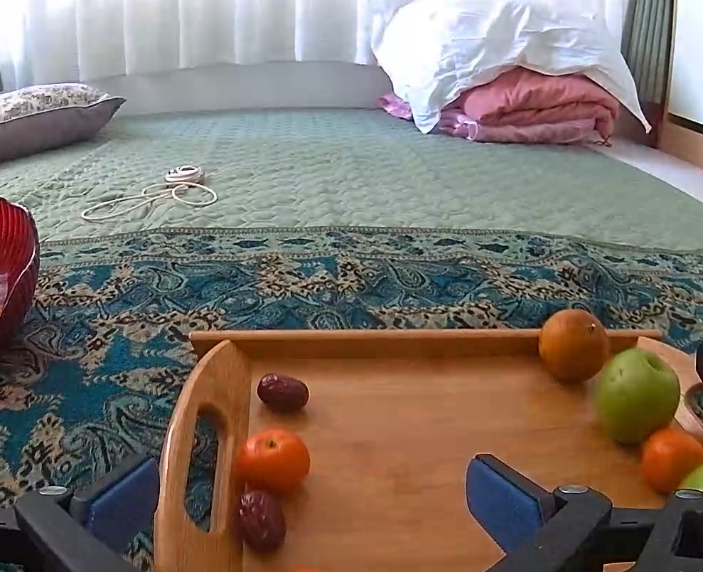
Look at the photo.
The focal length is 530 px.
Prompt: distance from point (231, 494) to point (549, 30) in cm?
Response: 142.2 cm

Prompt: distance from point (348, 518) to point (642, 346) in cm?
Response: 28.9 cm

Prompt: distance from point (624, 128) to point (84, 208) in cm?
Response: 158.5 cm

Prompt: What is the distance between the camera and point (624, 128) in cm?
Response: 153.0 cm

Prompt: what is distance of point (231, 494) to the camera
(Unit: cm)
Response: 24.3 cm

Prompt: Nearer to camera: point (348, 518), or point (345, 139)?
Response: point (348, 518)

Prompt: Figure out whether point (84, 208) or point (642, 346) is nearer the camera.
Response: point (642, 346)

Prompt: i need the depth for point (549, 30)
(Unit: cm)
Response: 125.3 cm

